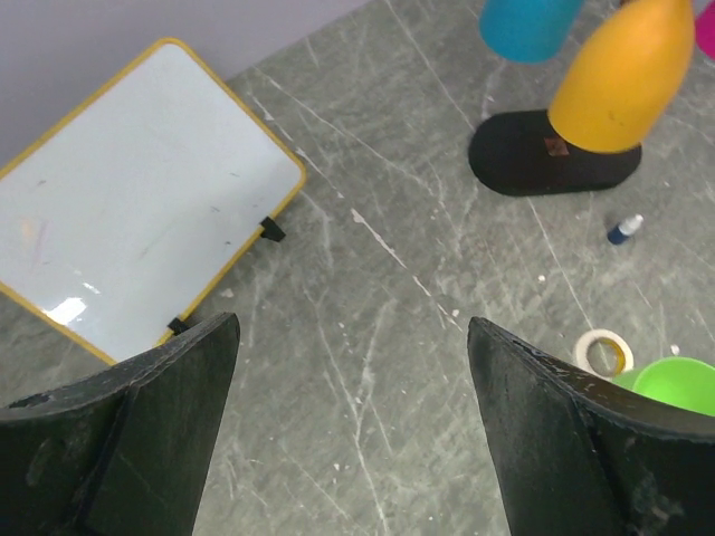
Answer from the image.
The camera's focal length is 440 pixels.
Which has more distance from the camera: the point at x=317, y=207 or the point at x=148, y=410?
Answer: The point at x=317, y=207 is further away.
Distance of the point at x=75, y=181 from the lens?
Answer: Estimated at 41.7 cm.
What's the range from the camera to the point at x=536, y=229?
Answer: It's roughly 53.0 cm from the lens.
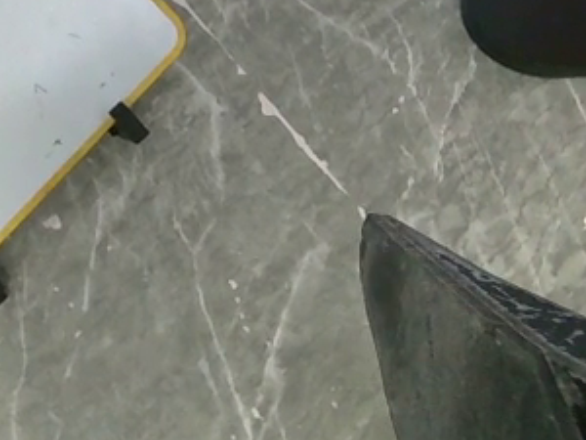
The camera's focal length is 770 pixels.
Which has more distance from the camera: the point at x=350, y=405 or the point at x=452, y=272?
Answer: The point at x=350, y=405 is further away.
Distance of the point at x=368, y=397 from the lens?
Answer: Estimated at 50.0 cm.
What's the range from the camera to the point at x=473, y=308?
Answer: It's roughly 10.7 cm from the lens.
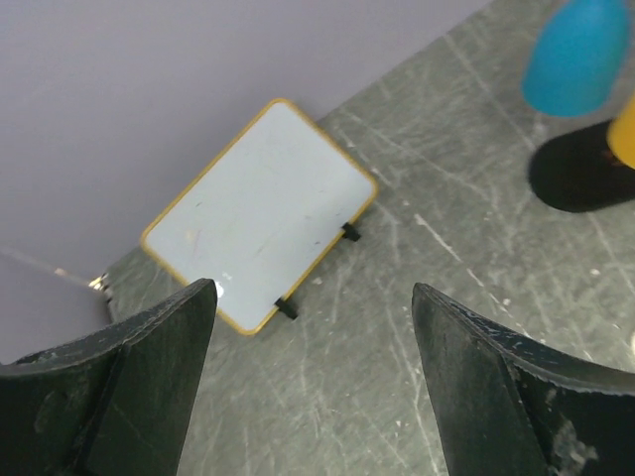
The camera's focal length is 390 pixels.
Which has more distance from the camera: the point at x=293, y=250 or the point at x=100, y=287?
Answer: The point at x=100, y=287 is further away.
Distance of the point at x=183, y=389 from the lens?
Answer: Estimated at 12.2 cm.
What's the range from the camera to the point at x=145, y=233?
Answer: It's roughly 53.8 cm from the lens.
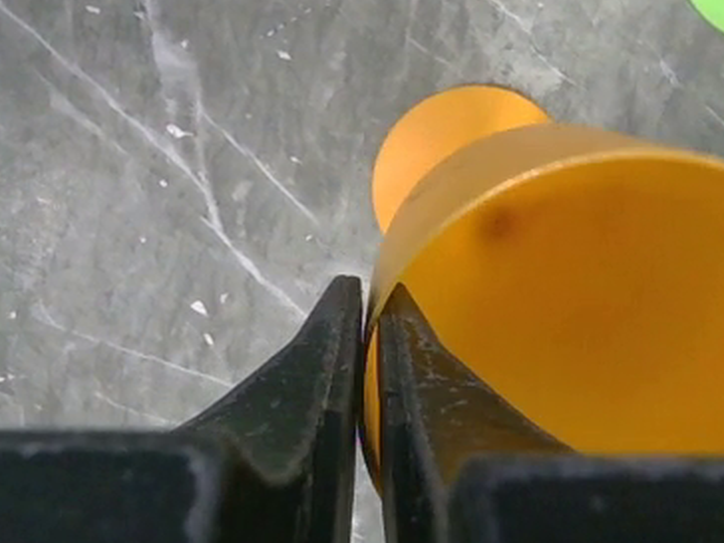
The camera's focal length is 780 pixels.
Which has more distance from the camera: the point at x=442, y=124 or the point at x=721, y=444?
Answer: The point at x=442, y=124 is further away.
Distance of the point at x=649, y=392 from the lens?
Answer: Estimated at 17.3 cm.
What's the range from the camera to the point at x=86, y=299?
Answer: It's roughly 30.1 cm from the lens.
